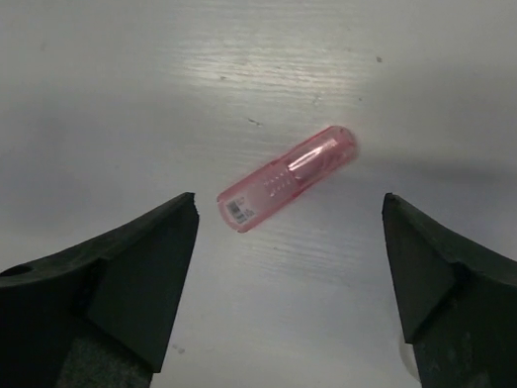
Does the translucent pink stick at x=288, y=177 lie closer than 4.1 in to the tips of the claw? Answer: yes
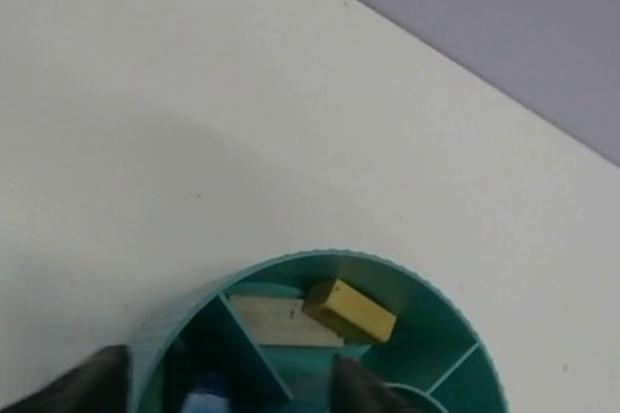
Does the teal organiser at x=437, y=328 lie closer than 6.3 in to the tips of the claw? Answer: yes
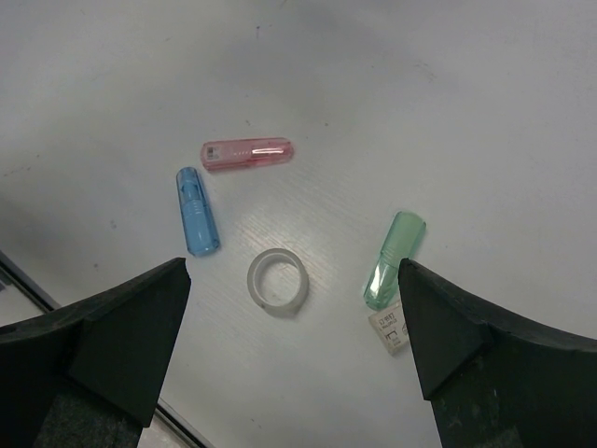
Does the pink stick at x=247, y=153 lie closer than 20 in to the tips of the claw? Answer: yes
